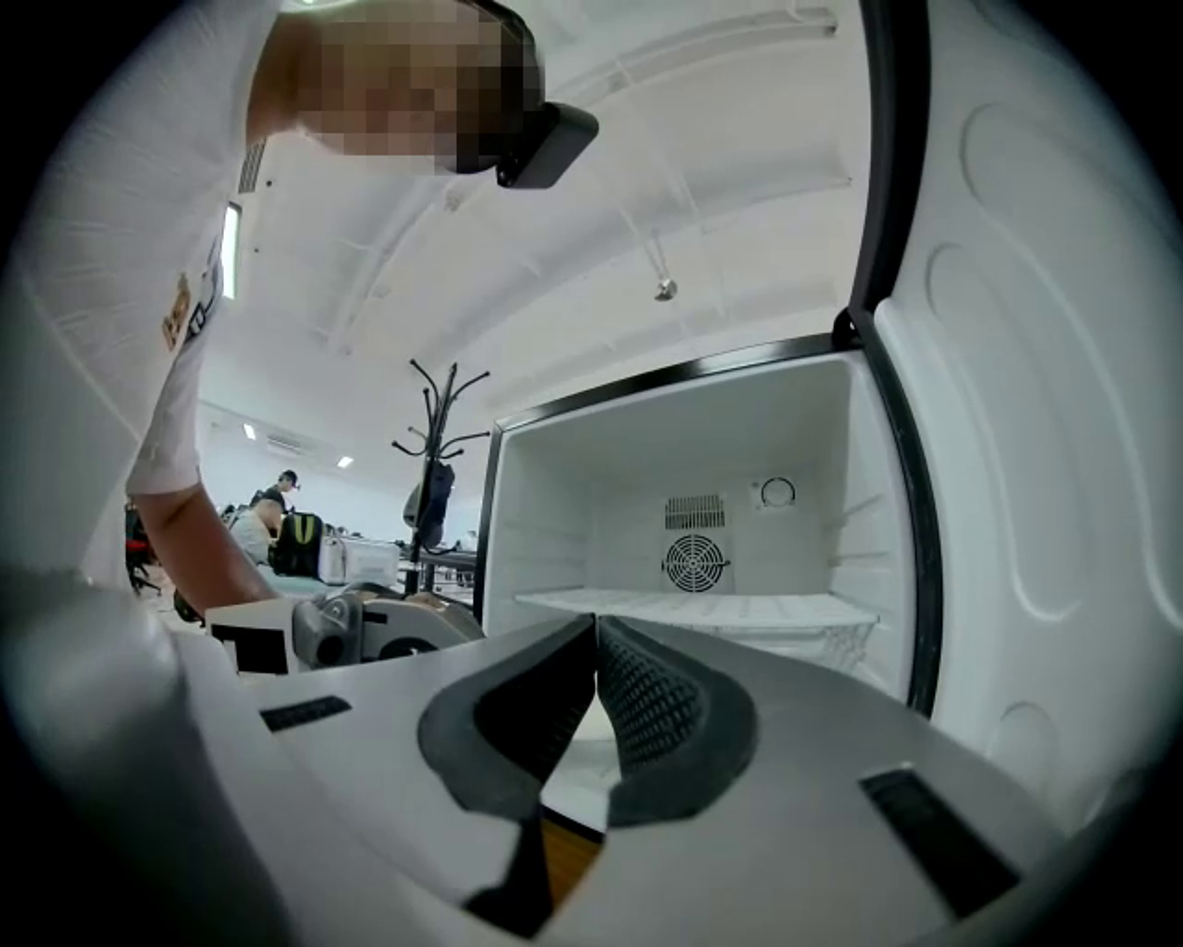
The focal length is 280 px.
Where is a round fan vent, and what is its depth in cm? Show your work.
Location: (695, 563)
Endpoints: (673, 542), (714, 583)
Span in pixels = sqrt((714 - 673)^2 + (583 - 542)^2) = 58 px
Real span: about 8.3 cm
Distance from the camera = focal length * real span / span in pixels = 280 * 8.3 / 58 = 40.1 cm
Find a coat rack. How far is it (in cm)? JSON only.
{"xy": [433, 452], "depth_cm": 94.0}
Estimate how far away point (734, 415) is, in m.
0.263
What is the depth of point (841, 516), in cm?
22.4
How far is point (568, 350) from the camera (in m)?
3.566
